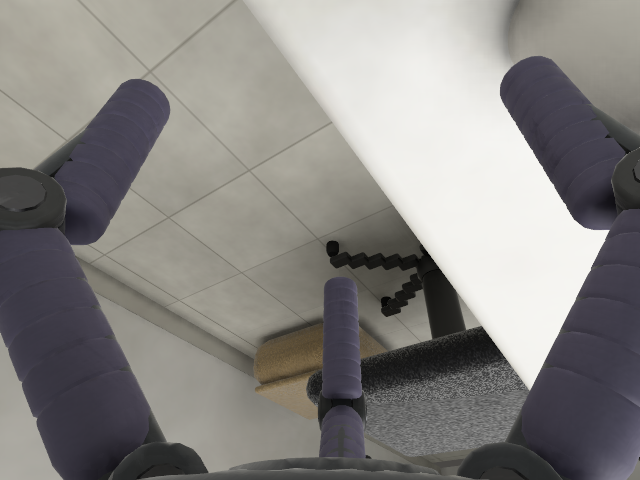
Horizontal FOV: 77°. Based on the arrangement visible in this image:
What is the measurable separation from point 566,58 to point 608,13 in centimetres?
1.4

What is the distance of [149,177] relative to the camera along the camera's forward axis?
1.189 m

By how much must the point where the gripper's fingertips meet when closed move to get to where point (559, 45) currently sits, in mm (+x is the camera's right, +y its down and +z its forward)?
(70, -40, -3)

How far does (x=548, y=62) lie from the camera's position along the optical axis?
9.4 cm

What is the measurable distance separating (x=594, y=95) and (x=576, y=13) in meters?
0.034

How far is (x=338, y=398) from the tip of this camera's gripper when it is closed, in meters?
0.076

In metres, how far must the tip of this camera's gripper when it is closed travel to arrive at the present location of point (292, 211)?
1.158

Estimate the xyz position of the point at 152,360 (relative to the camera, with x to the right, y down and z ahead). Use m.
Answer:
(-0.657, 0.473, 1.579)

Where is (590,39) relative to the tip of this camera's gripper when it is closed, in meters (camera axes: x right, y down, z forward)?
(0.072, -0.037, -0.014)

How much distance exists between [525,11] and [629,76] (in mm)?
65

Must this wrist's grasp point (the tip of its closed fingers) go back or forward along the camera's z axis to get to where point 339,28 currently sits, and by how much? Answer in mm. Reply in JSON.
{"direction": "forward", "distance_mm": 36}

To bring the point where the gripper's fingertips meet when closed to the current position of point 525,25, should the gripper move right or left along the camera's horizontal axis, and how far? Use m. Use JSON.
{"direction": "right", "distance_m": 0.070}

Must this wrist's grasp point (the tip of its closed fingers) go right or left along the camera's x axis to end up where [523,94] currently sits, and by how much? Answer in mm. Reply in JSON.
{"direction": "right", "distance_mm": 42}

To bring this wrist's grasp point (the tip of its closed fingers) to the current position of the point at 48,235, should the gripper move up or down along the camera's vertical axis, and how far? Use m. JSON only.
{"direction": "down", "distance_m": 0.020}

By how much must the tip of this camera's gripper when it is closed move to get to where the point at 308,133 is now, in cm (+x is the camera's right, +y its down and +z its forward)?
(-3.5, -26.2, 93.8)

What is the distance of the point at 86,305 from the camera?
6.6 cm

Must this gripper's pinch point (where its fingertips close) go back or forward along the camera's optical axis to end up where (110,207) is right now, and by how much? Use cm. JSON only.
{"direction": "back", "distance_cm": 4.6}

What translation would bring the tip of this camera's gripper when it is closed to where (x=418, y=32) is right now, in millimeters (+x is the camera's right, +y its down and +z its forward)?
(35, -64, 36)

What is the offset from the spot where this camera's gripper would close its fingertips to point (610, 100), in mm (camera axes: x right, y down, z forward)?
(69, -15, -26)

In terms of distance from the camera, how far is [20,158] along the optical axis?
114.8cm
